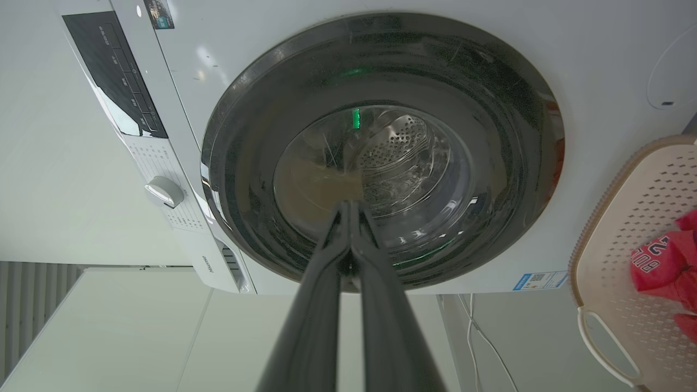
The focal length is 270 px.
Point x=592, y=158 sits 390 millimeters from the camera.
Judging by eye, point x=500, y=321 is 927 millimeters from the camera.
Between point x=151, y=103 and point x=335, y=152, the distance is 253 millimeters.
Seen from the camera, point x=283, y=166 lies at a depth of 373 millimeters.
From the lens, point x=335, y=152 is about 407 millimeters away.
